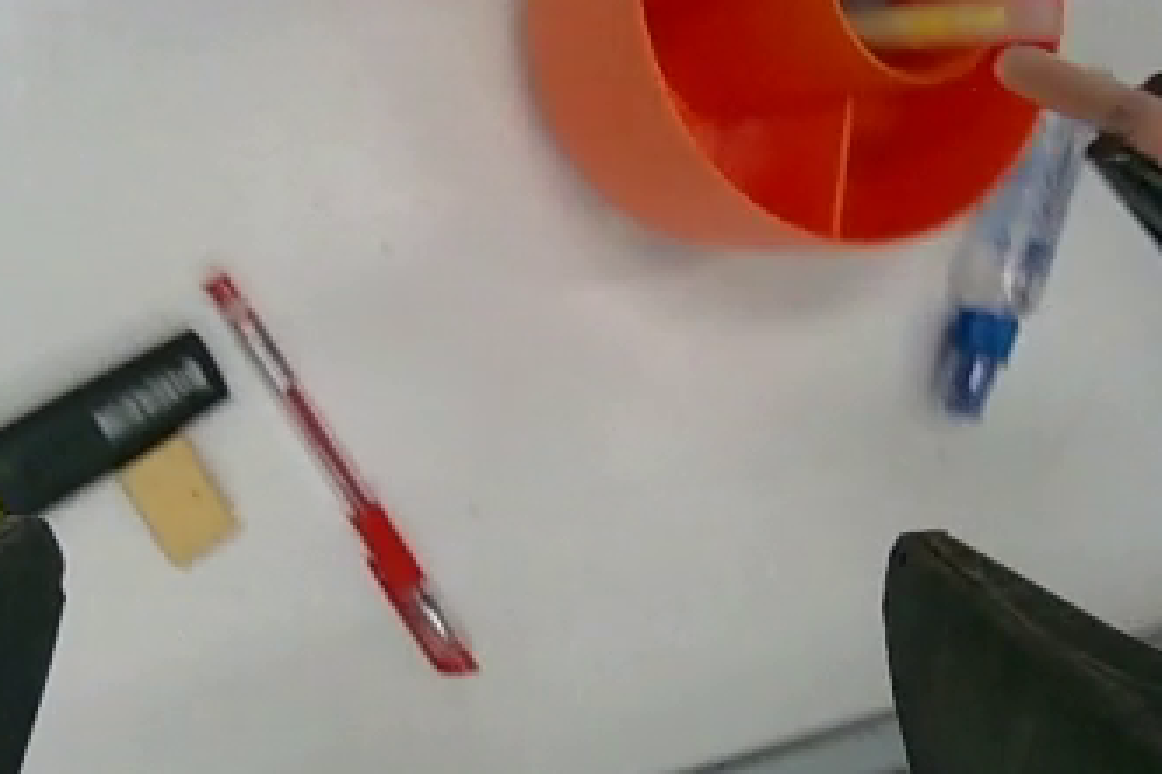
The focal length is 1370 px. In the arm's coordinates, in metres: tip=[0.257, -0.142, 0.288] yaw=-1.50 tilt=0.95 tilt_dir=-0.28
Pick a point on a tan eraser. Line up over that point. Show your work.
Tan eraser: pixel (173, 492)
Going straight down, the gripper lands at: (95, 440)
Error right in the image: about 0.023 m
Error up in the image: about -0.016 m
Image right, in the arm's axes = (cos(yaw), sin(yaw)) = (cos(-1.50), sin(-1.50)) = (0.071, -0.997)
Image up, in the arm's axes = (-sin(yaw), cos(yaw)) = (0.997, 0.071)
Move = error right * image right + error up * image up = 0.023 * (0.071, -0.997) + (-0.016) * (0.997, 0.071) = (-0.014, -0.024) m
New position = tip + move = (0.257, -0.142) + (-0.014, -0.024) = (0.243, -0.166) m
Length of the move = sqrt((-0.014)^2 + (-0.024)^2) = 0.028 m
Lined up to begin with (within 0.02 m)? 0.028 >= 0.02, so no
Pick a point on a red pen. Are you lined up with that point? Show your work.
Red pen: pixel (393, 562)
Going straight down, the gripper lands at: (95, 440)
Error right in the image: about 0.091 m
Error up in the image: about -0.041 m
Image right, in the arm's axes = (cos(yaw), sin(yaw)) = (cos(-1.50), sin(-1.50)) = (0.071, -0.997)
Image up, in the arm's axes = (-sin(yaw), cos(yaw)) = (0.997, 0.071)
Move = error right * image right + error up * image up = 0.091 * (0.071, -0.997) + (-0.041) * (0.997, 0.071) = (-0.034, -0.094) m
New position = tip + move = (0.257, -0.142) + (-0.034, -0.094) = (0.223, -0.236) m
Length of the move = sqrt((-0.034)^2 + (-0.094)^2) = 0.100 m
Lined up (within 0.02 m)? 0.100 >= 0.02, so no
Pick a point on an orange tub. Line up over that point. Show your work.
Orange tub: pixel (712, 92)
Going straight down, the gripper lands at: (95, 440)
Error right in the image: about 0.179 m
Error up in the image: about 0.105 m
Image right, in the arm's axes = (cos(yaw), sin(yaw)) = (cos(-1.50), sin(-1.50)) = (0.071, -0.997)
Image up, in the arm's axes = (-sin(yaw), cos(yaw)) = (0.997, 0.071)
Move = error right * image right + error up * image up = 0.179 * (0.071, -0.997) + 0.105 * (0.997, 0.071) = (0.117, -0.171) m
New position = tip + move = (0.257, -0.142) + (0.117, -0.171) = (0.374, -0.313) m
Length of the move = sqrt(0.117^2 + (-0.171)^2) = 0.207 m
Lined up to begin with (within 0.02 m)? 0.207 >= 0.02, so no
